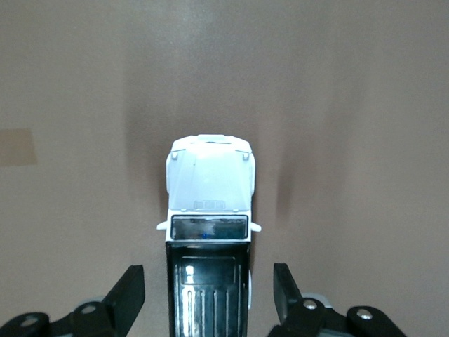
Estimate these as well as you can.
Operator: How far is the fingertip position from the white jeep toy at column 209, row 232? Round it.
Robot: 4 cm
